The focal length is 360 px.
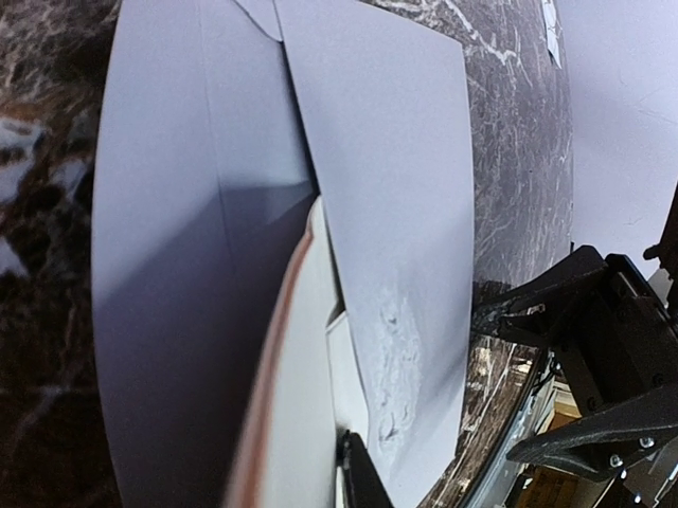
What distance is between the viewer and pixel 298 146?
0.073 m

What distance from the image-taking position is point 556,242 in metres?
0.390

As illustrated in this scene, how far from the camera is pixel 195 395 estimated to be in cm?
6.1

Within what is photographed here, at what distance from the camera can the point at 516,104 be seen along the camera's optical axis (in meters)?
0.196

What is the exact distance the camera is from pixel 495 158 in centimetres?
16.8

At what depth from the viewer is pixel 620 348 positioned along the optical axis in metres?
0.138

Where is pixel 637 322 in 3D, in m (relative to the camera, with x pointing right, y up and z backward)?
(0.145, -0.032, -0.127)

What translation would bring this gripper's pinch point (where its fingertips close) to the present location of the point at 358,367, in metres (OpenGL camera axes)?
(0.006, 0.022, -0.007)

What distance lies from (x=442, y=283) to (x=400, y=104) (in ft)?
0.225

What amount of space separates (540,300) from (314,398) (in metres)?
0.125

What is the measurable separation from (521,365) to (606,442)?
0.711ft

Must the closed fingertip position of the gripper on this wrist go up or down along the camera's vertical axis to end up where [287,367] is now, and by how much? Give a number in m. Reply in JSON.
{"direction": "up", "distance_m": 0.029}

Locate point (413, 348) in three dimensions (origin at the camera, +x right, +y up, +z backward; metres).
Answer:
(0.030, -0.033, -0.124)

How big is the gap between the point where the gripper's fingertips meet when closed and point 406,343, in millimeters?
42

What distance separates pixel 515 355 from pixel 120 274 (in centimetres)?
31.0

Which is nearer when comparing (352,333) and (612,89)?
(352,333)

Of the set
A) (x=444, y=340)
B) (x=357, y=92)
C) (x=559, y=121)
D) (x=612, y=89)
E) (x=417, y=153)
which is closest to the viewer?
(x=357, y=92)

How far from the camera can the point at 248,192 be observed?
65 mm

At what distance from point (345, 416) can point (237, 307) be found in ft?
0.170

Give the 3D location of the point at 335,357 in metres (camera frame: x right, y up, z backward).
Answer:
(0.001, -0.026, -0.090)

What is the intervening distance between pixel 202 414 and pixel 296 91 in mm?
68

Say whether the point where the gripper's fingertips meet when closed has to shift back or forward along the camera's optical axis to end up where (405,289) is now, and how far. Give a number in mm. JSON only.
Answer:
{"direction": "forward", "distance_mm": 21}

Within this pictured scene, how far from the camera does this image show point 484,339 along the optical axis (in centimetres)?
19.4

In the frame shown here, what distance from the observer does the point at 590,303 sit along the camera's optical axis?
0.166 meters

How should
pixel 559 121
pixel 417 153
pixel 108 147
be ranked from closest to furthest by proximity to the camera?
pixel 108 147, pixel 417 153, pixel 559 121

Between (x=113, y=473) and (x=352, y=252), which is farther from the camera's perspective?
(x=352, y=252)
